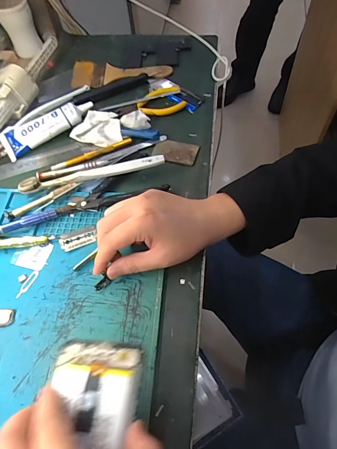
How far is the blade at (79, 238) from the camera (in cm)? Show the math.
Opposite edges: (59, 245), (96, 232)
Real span ≈ 4.6 cm
Span in pixels = √((96 - 59)² + (245 - 232)²) = 39 px
Focal length ≈ 320 px
Distance = focal length · real span / span in pixels = 320 · 4.6 / 39 = 37.7 cm
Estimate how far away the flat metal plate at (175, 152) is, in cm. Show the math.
Opposite edges: (153, 148), (196, 156)
Real span ≈ 6.1 cm
Span in pixels = √((196 - 153)² + (156 - 148)²) = 44 px
Distance = focal length · real span / span in pixels = 320 · 6.1 / 44 = 44.4 cm
